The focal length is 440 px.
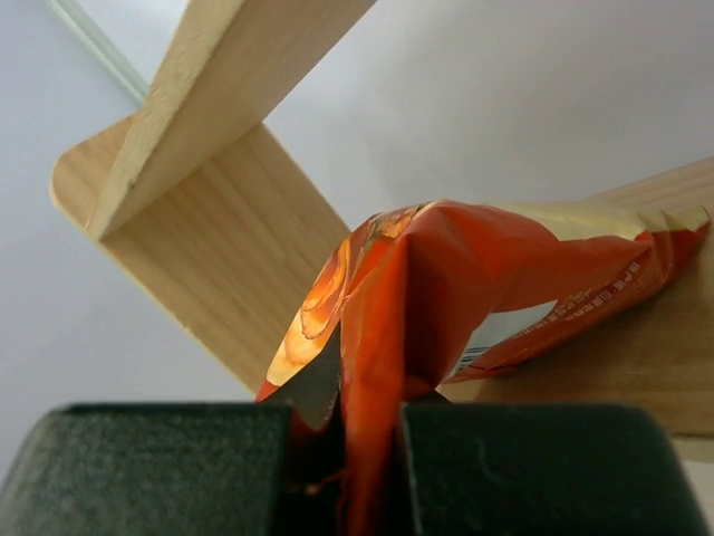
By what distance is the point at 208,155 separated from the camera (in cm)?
36.4

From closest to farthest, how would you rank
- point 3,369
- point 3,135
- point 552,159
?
1. point 552,159
2. point 3,369
3. point 3,135

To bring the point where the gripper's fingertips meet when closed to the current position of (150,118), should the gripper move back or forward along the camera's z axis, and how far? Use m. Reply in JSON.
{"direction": "forward", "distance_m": 0.040}

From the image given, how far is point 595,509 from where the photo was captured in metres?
0.029

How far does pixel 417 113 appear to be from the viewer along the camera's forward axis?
53.6 centimetres

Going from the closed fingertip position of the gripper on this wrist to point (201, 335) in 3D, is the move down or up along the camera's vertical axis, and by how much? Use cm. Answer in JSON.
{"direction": "down", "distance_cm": 3.3}

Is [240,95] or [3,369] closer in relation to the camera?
[240,95]

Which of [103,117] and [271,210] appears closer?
[271,210]

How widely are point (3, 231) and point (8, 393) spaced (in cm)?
23.2

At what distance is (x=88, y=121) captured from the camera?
732 mm

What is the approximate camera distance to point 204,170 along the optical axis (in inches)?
15.39

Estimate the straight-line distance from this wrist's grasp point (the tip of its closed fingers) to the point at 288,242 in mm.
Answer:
299

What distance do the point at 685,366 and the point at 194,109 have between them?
233 millimetres

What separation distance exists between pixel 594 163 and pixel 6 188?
80.0 centimetres

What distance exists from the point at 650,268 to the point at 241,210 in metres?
0.330

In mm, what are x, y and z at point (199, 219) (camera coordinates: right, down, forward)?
(-142, -47, 381)

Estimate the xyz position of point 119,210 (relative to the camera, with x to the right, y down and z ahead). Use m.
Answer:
(-0.155, -0.040, 0.278)

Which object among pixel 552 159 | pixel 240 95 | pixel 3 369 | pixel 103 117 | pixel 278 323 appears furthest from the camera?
pixel 103 117

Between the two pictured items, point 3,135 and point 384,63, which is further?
point 3,135

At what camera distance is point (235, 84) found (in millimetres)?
211

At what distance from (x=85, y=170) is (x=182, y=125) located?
0.183 m

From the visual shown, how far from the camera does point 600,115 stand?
1.416 feet

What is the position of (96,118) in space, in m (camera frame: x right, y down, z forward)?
(-0.454, -0.263, 0.740)

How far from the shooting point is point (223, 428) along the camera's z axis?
3.3 cm

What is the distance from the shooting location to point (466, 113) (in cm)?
50.3

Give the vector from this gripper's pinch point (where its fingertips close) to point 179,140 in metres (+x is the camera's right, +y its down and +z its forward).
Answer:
(-0.093, -0.088, 0.077)

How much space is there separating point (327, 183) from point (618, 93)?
0.420 meters
